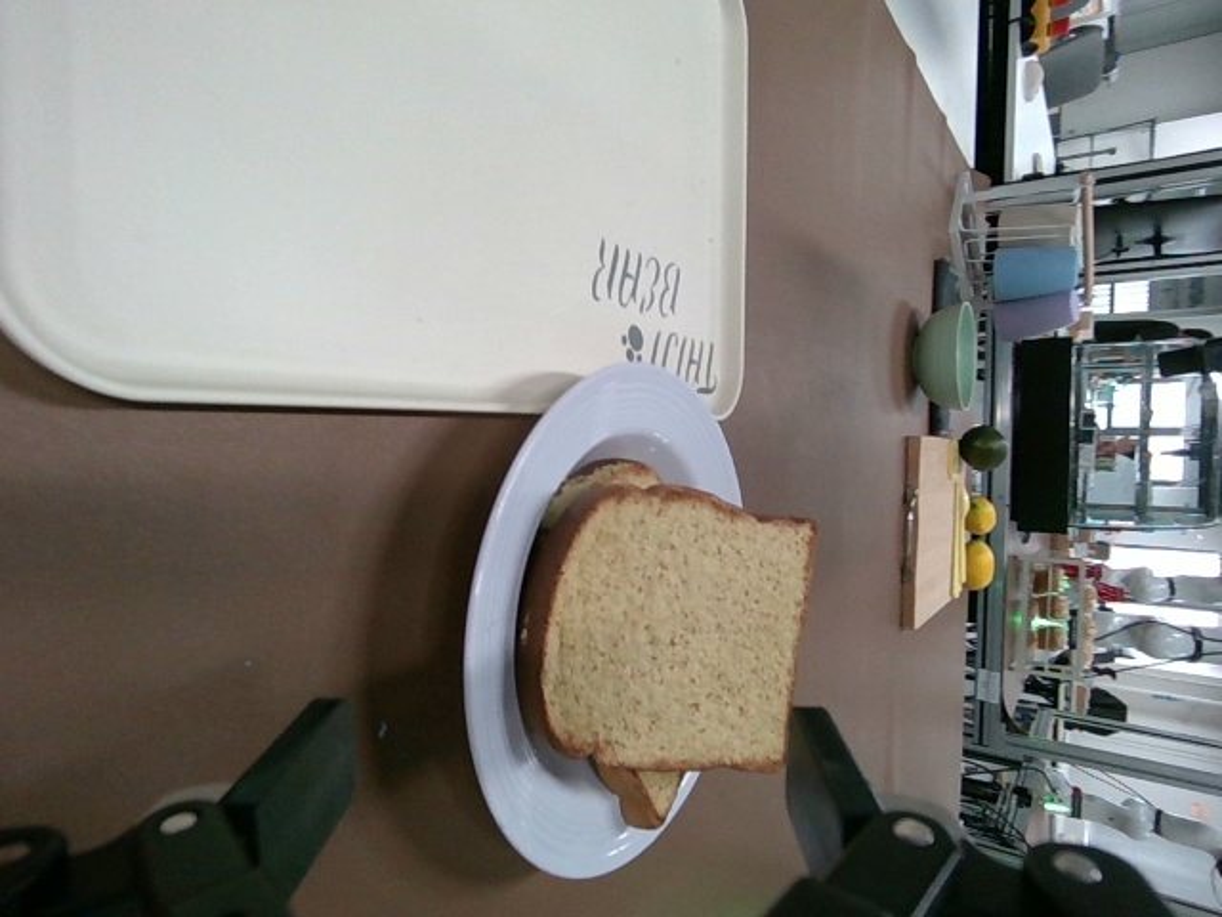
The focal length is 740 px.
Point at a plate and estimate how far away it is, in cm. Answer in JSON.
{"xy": [625, 411], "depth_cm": 32.1}
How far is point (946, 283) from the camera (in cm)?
100.3
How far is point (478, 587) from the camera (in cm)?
24.2
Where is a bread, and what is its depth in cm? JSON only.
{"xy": [663, 600], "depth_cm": 29.2}
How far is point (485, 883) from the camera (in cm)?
29.9
